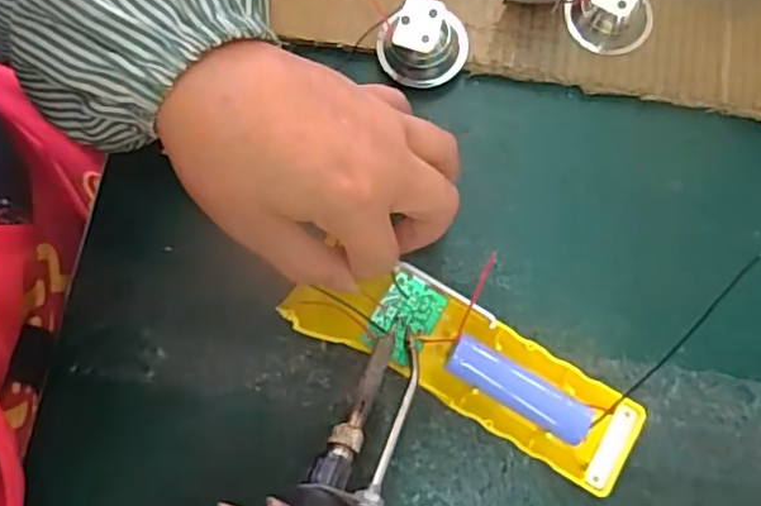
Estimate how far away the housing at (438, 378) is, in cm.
30.6
